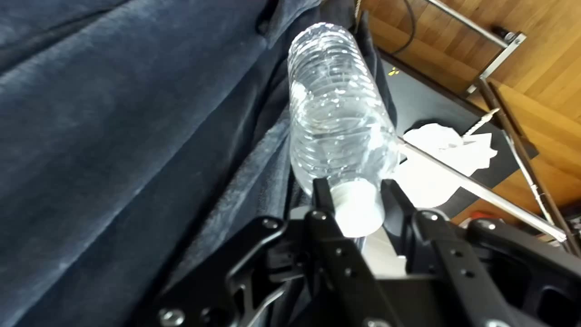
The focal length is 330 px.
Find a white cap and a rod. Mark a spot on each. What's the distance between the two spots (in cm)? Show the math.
White cap: pixel (360, 214), depth ≈ 15.4 cm
Rod: pixel (473, 26), depth ≈ 115.6 cm
Offset across the image ≈ 77.7 cm
Depth offset = 115.6 - 15.4 = 100.2 cm
Distance = sqrt(offset across the image^2 + depth offset^2) = sqrt(77.7^2 + 100.2^2) = 126.8 cm
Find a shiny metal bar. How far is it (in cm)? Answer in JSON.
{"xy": [473, 186], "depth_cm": 60.9}
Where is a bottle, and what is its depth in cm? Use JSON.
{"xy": [343, 140], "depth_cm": 17.5}
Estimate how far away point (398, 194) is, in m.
0.148
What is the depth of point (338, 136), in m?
0.177
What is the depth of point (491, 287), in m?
0.082
